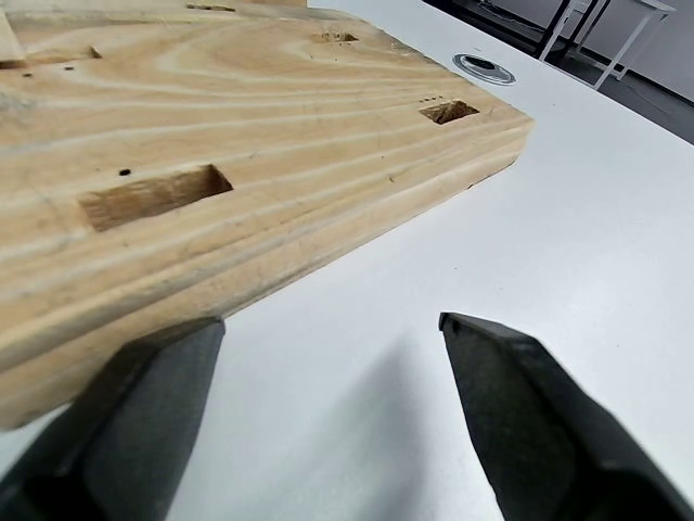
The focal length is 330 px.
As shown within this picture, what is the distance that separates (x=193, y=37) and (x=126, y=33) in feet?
0.100

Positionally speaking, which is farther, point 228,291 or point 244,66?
point 244,66

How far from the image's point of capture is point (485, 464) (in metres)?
0.074

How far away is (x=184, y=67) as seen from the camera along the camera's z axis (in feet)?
0.472

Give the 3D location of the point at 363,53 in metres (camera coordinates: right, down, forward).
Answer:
(0.012, -0.142, 0.205)

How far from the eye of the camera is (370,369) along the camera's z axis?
0.109m

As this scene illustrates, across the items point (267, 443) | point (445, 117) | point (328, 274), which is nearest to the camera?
point (267, 443)

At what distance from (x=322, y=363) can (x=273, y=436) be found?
2.6cm

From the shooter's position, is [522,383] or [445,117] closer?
[522,383]

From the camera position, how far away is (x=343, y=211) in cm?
11.4

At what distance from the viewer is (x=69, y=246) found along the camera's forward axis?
0.258 feet

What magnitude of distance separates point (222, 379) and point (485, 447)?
72mm

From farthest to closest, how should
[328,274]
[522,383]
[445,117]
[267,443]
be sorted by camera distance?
[445,117]
[328,274]
[267,443]
[522,383]

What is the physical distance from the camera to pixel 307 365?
105 millimetres

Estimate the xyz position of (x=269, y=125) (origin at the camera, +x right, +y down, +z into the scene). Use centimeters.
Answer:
(-2.9, -6.2, 13.0)

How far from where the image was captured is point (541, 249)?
16.4cm

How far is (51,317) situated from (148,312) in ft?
0.062

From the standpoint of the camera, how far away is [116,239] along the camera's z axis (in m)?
0.082

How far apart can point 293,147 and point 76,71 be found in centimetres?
8.7

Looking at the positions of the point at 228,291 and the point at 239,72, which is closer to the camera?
the point at 228,291

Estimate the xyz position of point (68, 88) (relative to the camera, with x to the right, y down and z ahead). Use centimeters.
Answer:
(-9.7, -6.9, 11.5)

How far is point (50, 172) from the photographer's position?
9.0cm

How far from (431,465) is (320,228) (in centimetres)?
8.0
